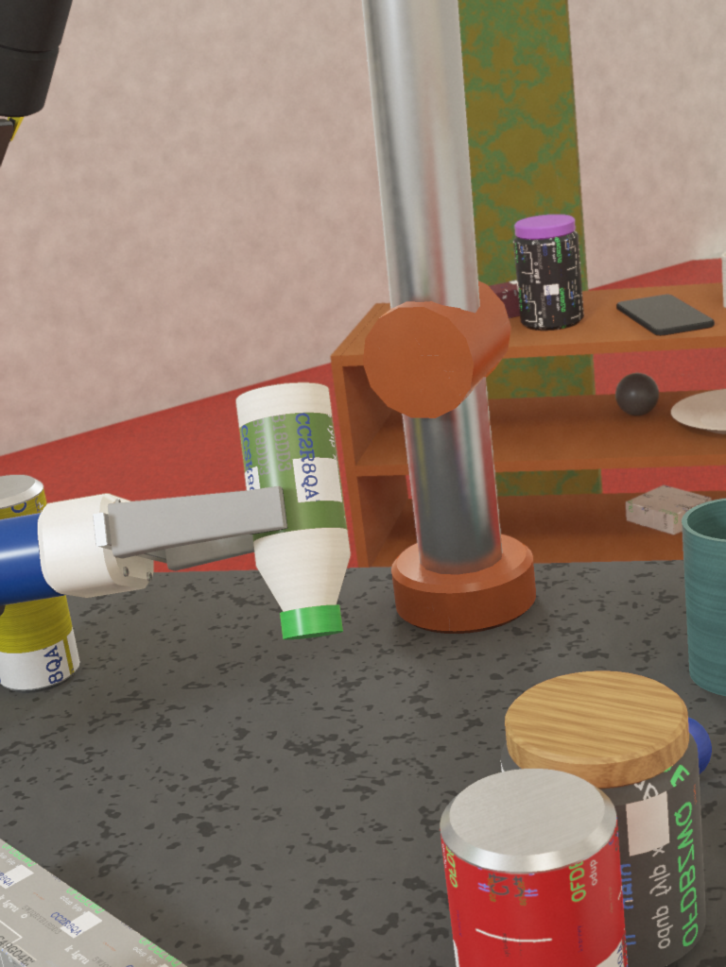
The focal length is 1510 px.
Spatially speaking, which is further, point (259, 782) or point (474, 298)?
point (474, 298)

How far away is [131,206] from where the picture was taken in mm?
4068

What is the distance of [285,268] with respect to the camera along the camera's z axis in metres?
4.357

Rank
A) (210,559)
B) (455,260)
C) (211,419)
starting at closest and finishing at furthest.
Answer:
(210,559)
(455,260)
(211,419)

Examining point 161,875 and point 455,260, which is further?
point 455,260

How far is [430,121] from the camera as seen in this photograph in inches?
34.71

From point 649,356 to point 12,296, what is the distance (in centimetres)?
172.9

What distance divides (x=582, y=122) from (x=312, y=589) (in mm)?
4282

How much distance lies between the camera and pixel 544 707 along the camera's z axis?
657mm

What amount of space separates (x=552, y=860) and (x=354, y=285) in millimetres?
4021

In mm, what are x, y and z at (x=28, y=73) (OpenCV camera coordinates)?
(-215, -265, 975)

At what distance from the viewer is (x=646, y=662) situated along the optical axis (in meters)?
0.915

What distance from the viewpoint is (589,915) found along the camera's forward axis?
54.8 cm

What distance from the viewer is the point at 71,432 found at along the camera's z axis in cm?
413.4

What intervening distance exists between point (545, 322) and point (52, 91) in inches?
96.13

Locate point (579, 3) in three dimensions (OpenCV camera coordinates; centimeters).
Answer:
(66.7, -148.4, 466.7)

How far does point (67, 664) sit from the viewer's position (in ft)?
3.212
